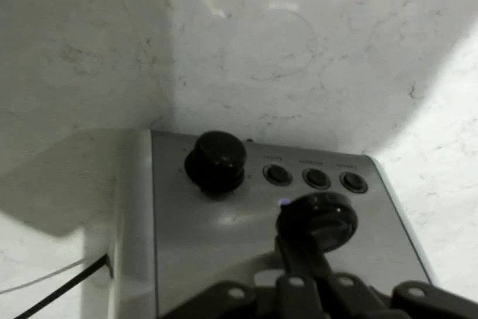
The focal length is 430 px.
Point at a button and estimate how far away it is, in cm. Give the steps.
Pixel: (316, 179)
Opposite edges: (302, 175), (330, 182)
Size in pixels = √((330 − 302)² + (182 − 175)²) = 29 px
Real size ≈ 1.5 cm
Distance from the camera = focal length × real size / size in pixels = 430 × 1.5 / 29 = 22.2 cm
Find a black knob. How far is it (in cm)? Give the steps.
Pixel: (217, 158)
Opposite edges: (202, 189), (234, 136)
Size in pixels = √((234 − 202)² + (189 − 136)²) = 62 px
Real size ≈ 3.0 cm
Distance from the camera = focal length × real size / size in pixels = 430 × 3.0 / 62 = 20.8 cm
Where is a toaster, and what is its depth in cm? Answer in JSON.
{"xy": [199, 250], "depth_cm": 18.5}
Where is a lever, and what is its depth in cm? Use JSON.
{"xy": [330, 220], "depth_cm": 16.0}
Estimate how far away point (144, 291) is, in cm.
17.0
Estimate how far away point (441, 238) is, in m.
0.377
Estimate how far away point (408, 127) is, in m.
0.268
